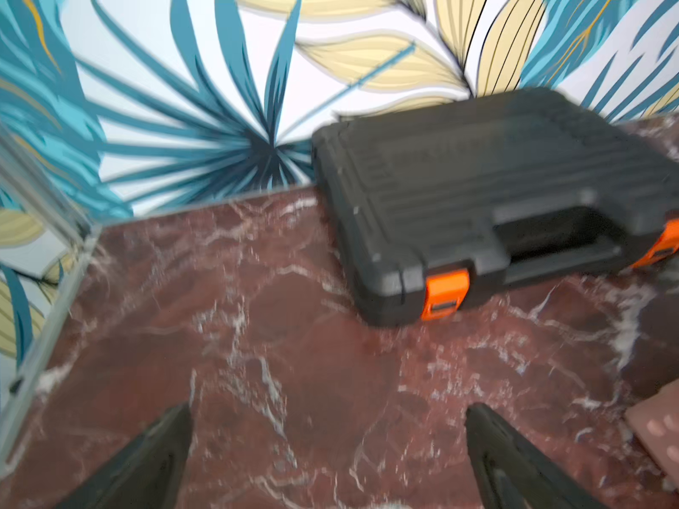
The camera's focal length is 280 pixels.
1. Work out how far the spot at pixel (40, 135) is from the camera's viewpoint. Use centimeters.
Its depth is about 33.0 centimeters.
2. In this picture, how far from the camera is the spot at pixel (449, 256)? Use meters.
That's 0.243 meters.
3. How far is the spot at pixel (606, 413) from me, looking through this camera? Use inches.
I'd say 9.5 inches.
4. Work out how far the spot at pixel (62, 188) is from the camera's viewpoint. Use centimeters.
Depth: 38.0 centimeters.
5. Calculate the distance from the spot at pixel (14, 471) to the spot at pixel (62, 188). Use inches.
I'd say 12.6 inches.
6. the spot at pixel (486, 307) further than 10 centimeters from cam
Yes.
